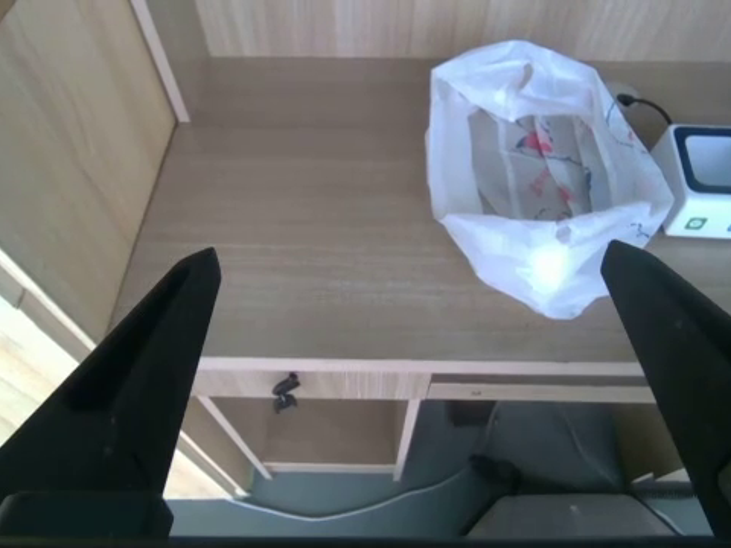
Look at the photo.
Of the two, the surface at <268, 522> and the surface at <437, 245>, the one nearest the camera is the surface at <437, 245>.
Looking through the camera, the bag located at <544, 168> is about 24 in away.
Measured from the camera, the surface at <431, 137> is 21 in away.
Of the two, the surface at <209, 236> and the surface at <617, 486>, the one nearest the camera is the surface at <209, 236>.
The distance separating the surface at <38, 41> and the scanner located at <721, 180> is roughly 25 in.
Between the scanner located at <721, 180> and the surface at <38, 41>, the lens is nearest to the surface at <38, 41>.
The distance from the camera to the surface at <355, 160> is 24 in.
